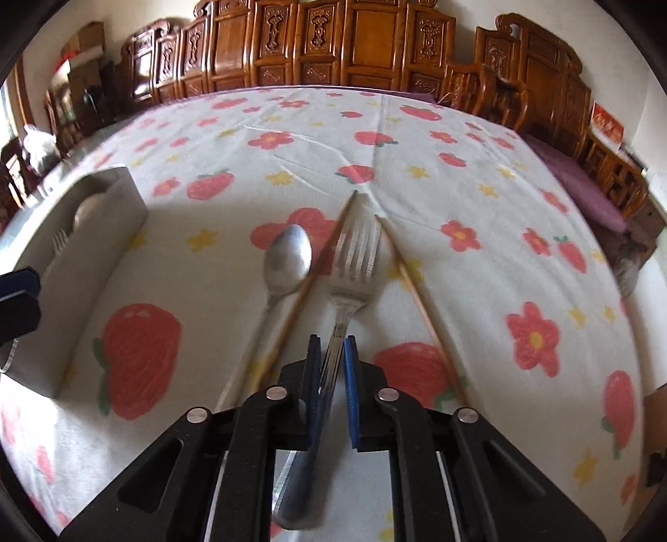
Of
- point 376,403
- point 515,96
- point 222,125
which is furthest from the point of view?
point 515,96

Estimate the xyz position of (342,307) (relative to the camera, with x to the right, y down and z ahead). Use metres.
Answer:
(0.006, 0.015, 0.144)

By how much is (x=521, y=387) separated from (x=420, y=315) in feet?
0.269

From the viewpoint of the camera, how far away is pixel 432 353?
5.09 inches

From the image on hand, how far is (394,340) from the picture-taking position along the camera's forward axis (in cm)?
13.4

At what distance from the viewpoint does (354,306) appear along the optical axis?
0.477ft

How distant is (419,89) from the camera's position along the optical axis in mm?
842

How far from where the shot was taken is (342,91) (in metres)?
0.441

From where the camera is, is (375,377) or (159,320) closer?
(375,377)

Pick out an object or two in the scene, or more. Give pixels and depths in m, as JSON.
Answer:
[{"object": "tablecloth", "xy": [417, 167], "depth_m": 0.242}]

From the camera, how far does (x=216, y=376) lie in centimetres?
11.9

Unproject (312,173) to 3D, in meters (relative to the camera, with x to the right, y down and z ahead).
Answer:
(-0.018, -0.102, 0.226)

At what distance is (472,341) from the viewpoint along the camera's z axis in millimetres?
132

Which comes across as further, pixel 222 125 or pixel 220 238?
pixel 222 125

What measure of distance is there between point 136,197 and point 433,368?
0.866 feet

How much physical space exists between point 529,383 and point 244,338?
17.4 cm

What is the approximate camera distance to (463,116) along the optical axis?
1.318ft

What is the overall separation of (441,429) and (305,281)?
0.365ft
